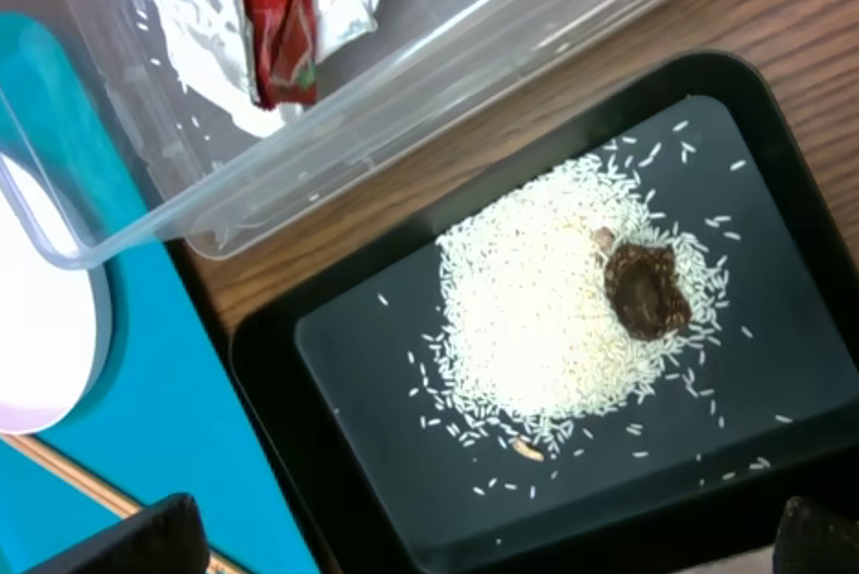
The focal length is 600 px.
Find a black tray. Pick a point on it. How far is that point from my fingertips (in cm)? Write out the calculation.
Where the fingertips would meet: at (485, 530), depth ≈ 9.5 cm
Black tray: at (458, 560), depth ≈ 33.2 cm
Forward = object depth − fingertip depth = 33.2 − 9.5 = 23.7 cm
Right of the fingertips ≈ -1.6 cm
Down from the fingertips ≈ 10.4 cm
Total distance = √(forward² + right² + down²) = √(23.7² + (-1.6)² + 10.4²) = 25.9 cm
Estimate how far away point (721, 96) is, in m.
0.244
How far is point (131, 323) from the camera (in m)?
0.368
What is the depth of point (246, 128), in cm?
29.5
